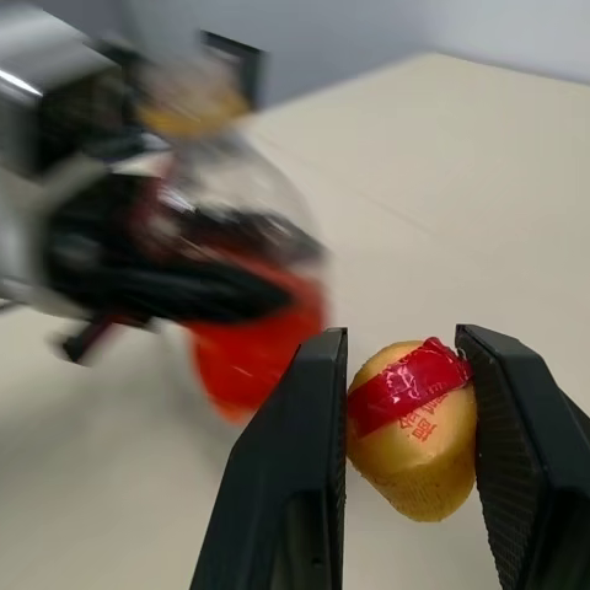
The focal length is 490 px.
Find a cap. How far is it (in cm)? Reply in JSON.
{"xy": [414, 425], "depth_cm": 8.1}
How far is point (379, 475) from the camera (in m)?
0.084
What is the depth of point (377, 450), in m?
0.083
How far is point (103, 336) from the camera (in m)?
0.210
